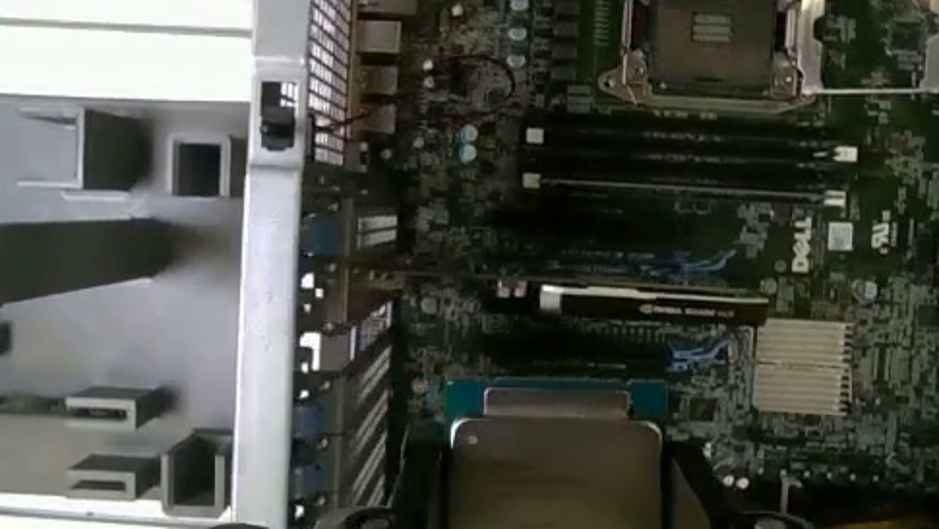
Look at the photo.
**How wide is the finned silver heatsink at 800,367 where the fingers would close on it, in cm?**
4.6cm wide.

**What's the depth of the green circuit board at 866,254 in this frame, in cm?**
The depth is 36.6cm.

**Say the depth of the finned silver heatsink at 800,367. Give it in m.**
It's about 0.362m away.

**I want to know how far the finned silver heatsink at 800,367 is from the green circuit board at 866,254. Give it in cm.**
Roughly 6.3cm in a straight line.

